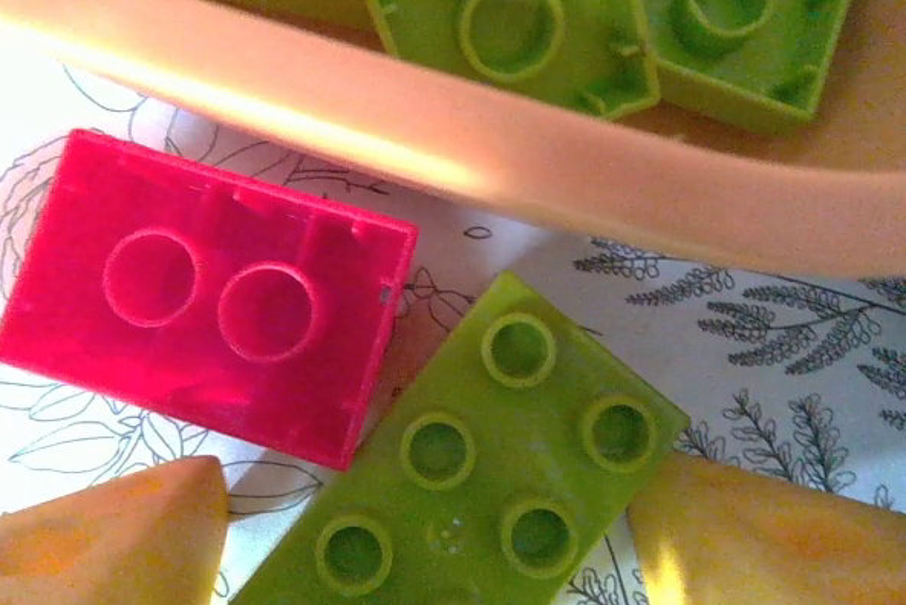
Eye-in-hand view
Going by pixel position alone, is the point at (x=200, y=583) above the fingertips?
no

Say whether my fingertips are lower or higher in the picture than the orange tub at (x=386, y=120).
lower

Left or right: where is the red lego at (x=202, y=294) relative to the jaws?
left

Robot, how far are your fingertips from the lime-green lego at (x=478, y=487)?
0.017 meters

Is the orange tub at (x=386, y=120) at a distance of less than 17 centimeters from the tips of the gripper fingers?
yes

